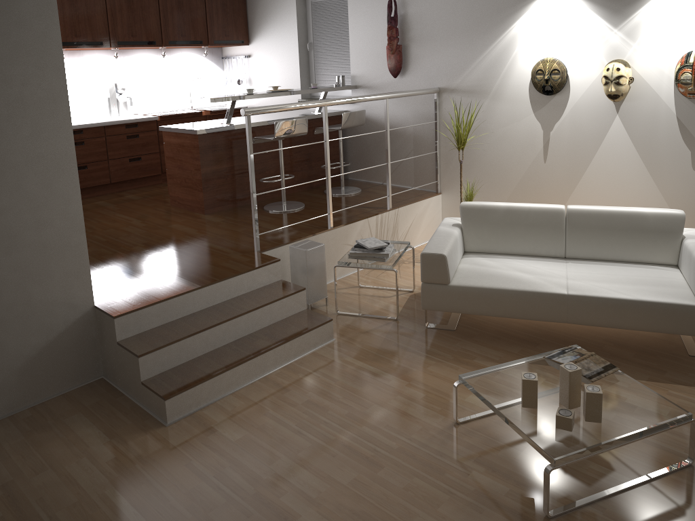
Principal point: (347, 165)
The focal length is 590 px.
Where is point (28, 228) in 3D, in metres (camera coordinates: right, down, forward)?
(-1.71, 0.34, 3.18)

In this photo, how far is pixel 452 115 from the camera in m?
5.72

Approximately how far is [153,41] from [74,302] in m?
4.06

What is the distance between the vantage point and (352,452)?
2773 mm

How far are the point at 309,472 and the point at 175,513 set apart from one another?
0.58m

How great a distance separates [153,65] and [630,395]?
21.2 feet

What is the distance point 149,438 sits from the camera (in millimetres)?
2946

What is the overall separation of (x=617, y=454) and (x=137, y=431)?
7.57ft

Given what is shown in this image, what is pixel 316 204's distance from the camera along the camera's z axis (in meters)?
5.69

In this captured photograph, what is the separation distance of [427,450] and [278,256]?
203 centimetres

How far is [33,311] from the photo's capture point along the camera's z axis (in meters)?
3.24

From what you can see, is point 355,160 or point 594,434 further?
point 355,160

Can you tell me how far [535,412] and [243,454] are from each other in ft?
4.44

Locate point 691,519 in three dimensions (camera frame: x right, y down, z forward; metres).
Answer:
(1.33, 1.37, 2.30)

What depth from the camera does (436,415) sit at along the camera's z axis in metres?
3.03

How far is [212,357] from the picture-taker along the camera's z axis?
342cm

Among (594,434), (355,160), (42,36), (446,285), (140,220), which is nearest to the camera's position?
(594,434)

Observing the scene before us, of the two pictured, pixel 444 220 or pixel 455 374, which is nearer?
pixel 455 374

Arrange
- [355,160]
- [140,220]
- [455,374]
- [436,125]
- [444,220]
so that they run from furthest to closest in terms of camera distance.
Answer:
[355,160] > [436,125] > [140,220] > [444,220] > [455,374]

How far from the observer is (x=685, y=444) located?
8.97 feet

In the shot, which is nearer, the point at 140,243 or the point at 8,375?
the point at 8,375

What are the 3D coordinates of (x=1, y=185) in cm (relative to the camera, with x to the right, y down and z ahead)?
(-179, 10, 307)

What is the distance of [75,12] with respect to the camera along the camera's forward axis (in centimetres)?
611
